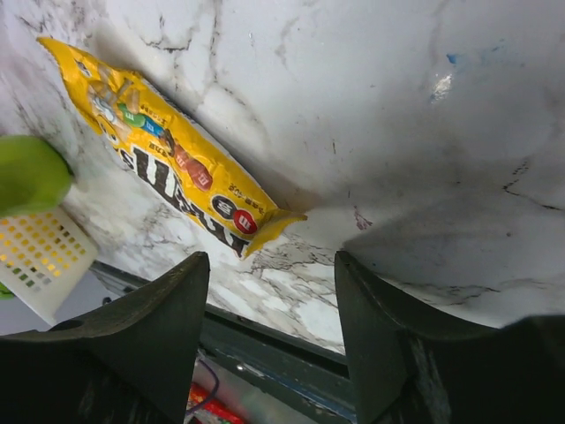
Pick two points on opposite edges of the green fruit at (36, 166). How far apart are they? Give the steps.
True span ≈ 6.6 cm
Endpoints: (36, 137), (36, 211)
Span in pixels = 211 - 137 = 74 px
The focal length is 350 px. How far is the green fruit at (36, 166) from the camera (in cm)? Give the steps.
Depth = focal length × true span / span in pixels = 350 × 6.6 / 74 = 31.2 cm
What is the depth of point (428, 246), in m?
0.116
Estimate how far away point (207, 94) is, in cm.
13.5
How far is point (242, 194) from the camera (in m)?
0.139
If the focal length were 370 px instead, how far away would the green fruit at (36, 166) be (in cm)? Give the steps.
Depth = focal length × true span / span in pixels = 370 × 6.6 / 74 = 33.0 cm
